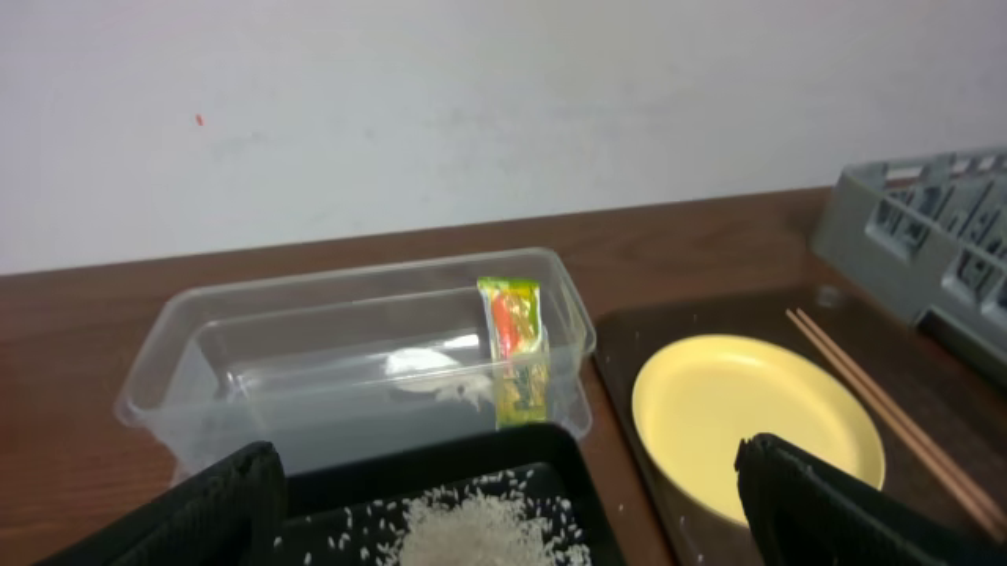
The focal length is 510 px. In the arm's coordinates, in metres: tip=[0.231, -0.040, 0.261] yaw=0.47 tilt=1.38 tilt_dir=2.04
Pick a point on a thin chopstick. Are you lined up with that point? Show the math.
Thin chopstick: at (981, 505)
Going straight down, the gripper lands: below the image
Offset right in the image ≈ 0.337 m
Offset up in the image ≈ 0.136 m
Image right, in the arm's axes = (cos(yaw), sin(yaw)) = (cos(0.47), sin(0.47)) = (0.892, 0.453)
Image up, in the arm's axes = (-sin(yaw), cos(yaw)) = (-0.453, 0.892)
Move = offset right × image right + offset up × image up = 0.337 × (0.892, 0.453) + 0.136 × (-0.453, 0.892) = (0.239, 0.274) m
Target = tip + move = (0.231, -0.040) + (0.239, 0.274) = (0.470, 0.234) m
Distance to move = √(0.239² + 0.274²) = 0.364 m
Lined up (within 0.02 m)? 0.364 ≥ 0.02, so no
